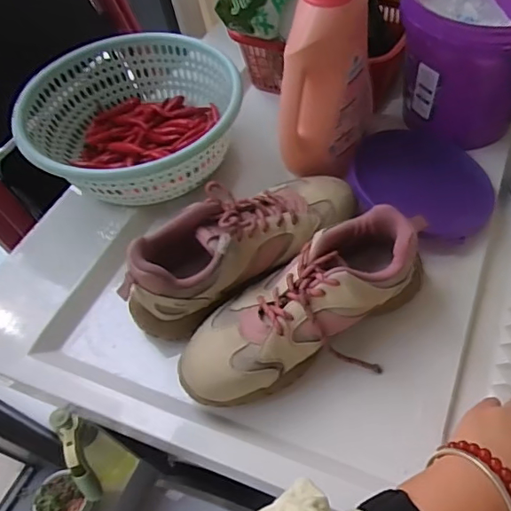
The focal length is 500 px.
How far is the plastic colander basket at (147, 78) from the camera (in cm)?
55.1
